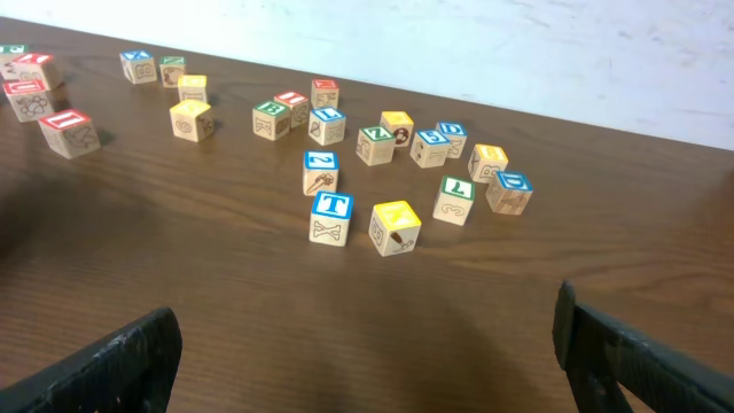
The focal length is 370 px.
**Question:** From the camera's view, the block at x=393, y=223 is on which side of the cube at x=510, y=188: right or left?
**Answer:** left

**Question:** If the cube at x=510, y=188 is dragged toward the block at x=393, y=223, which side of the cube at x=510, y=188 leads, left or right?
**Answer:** left

